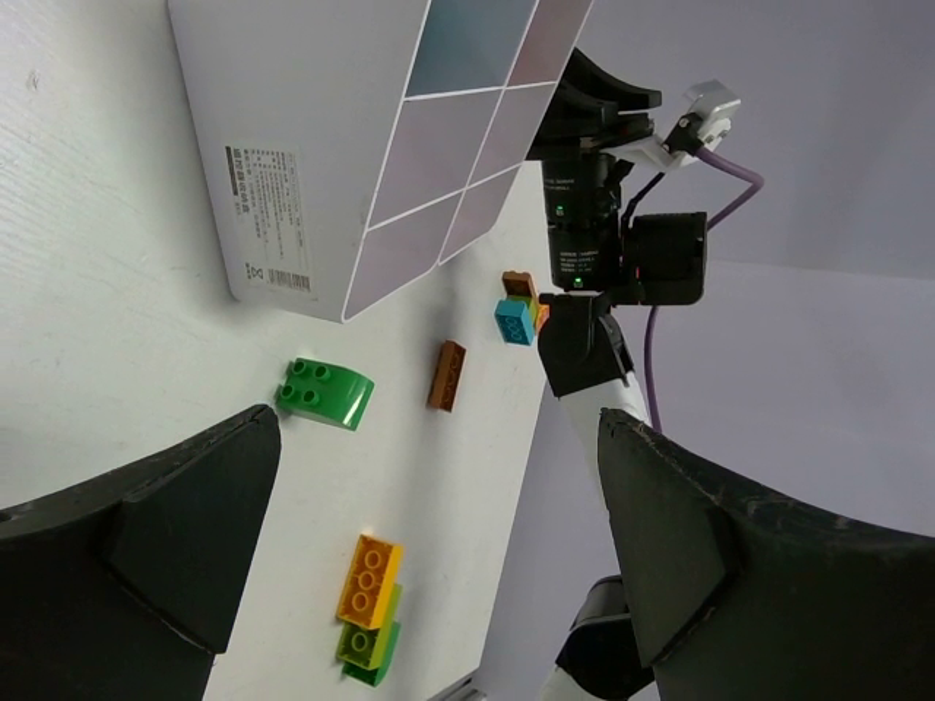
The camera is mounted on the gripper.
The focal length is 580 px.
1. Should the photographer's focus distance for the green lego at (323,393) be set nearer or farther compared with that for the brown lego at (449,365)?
Nearer
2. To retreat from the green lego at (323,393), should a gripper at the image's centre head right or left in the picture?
Right
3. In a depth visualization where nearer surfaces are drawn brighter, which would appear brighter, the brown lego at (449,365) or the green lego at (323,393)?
The green lego
